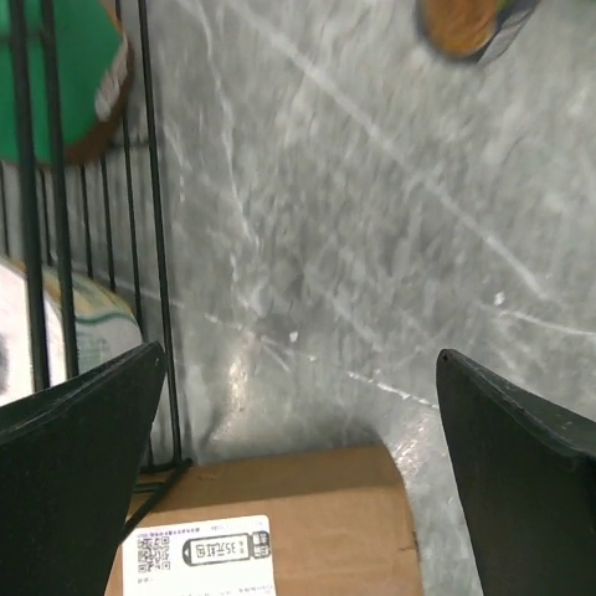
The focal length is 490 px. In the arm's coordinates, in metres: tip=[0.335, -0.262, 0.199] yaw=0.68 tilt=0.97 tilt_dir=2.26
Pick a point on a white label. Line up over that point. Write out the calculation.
White label: pixel (217, 558)
Where the gripper would land: (310, 351)
Offset right in the image: about -0.044 m
Offset up in the image: about -0.103 m
Image right, in the arm's axes = (cos(yaw), sin(yaw)) = (cos(0.68), sin(0.68)) = (0.778, 0.629)
Image up, in the arm's axes = (-sin(yaw), cos(yaw)) = (-0.629, 0.778)
Move = offset right * image right + offset up * image up = -0.044 * (0.778, 0.629) + (-0.103) * (-0.629, 0.778) = (0.031, -0.108) m
Goal = tip + move = (0.335, -0.262) + (0.031, -0.108) = (0.366, -0.370) m
Distance to move = sqrt(0.031^2 + (-0.108)^2) = 0.112 m
Lined up to begin with (within 0.02 m)? 0.112 >= 0.02, so no
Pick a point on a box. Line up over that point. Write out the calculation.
Box: pixel (320, 522)
Where the gripper would land: (310, 351)
Offset right in the image: about 0.008 m
Offset up in the image: about -0.085 m
Image right, in the arm's axes = (cos(yaw), sin(yaw)) = (cos(0.68), sin(0.68)) = (0.778, 0.629)
Image up, in the arm's axes = (-sin(yaw), cos(yaw)) = (-0.629, 0.778)
Move = offset right * image right + offset up * image up = 0.008 * (0.778, 0.629) + (-0.085) * (-0.629, 0.778) = (0.060, -0.061) m
Goal = tip + move = (0.335, -0.262) + (0.060, -0.061) = (0.395, -0.323) m
Distance to move = sqrt(0.060^2 + (-0.061)^2) = 0.086 m
Lined up to begin with (within 0.02 m)? 0.086 >= 0.02, so no
